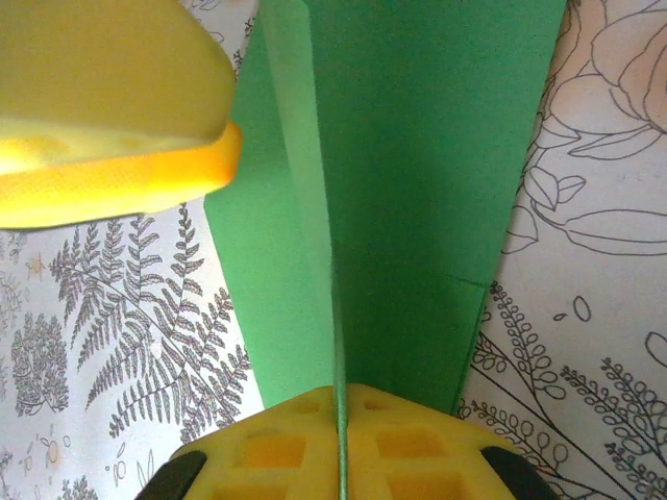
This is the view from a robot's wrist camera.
Query: The point at (122, 268) — depth, in millimeters? Digits only.
Result: 167
Query: Could you work out the distance between the point at (505, 153) and the point at (478, 417), in millimeters? Digits only.
Result: 54
Query: How much more depth does the point at (317, 375) have than the point at (505, 153), in millimeters? Digits only.
Result: 22
Query: what is distance of the point at (169, 216) to the camera
Report lengths in millimeters. Digits only.
Result: 152
Query: Compare the point at (240, 251) with the point at (478, 417): which one is closer to the camera?
Result: point at (478, 417)
